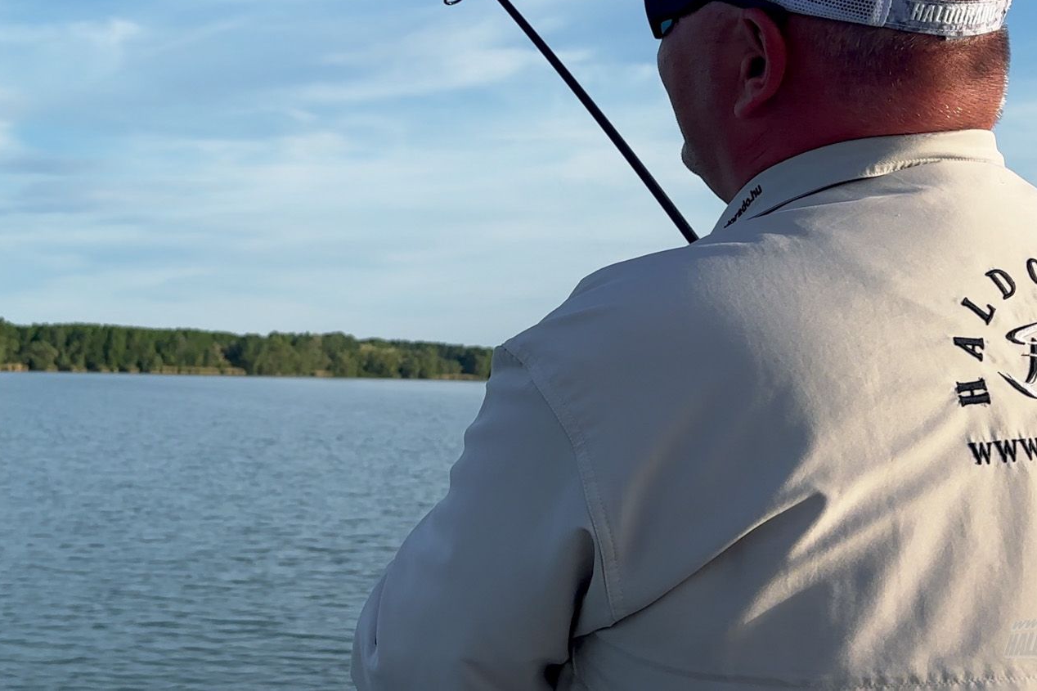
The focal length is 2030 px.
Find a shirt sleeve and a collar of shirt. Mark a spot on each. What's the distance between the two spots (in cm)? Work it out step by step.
Shirt sleeve: pixel (491, 559), depth ≈ 121.4 cm
Collar of shirt: pixel (850, 169), depth ≈ 129.7 cm
Difference across the image ≈ 32.9 cm
Depth difference = 129.7 - 121.4 = 8.3 cm
Distance = √(difference across the image² + depth difference²) = √(32.9² + 8.3²) = 33.9 cm
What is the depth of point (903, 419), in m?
1.178
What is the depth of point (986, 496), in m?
1.184
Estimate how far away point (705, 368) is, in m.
1.170
